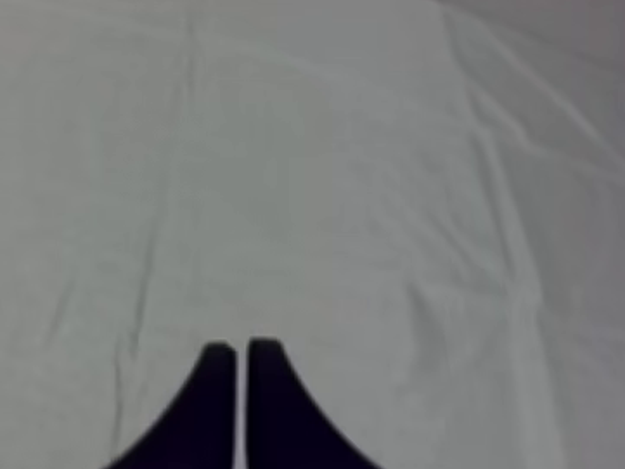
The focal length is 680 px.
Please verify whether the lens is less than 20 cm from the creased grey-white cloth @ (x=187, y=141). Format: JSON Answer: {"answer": false}
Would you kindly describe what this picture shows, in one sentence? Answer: A blurry, dim view of a pale grey, wrinkled cloth fills the frame, with two dark gripper fingers pointing up from the bottom edge.
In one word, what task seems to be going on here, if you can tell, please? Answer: Unclear
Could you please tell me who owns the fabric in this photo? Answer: I'm sorry, but the photo can't show who owns it.
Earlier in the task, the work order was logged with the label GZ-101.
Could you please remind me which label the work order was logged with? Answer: It was GZ-101.
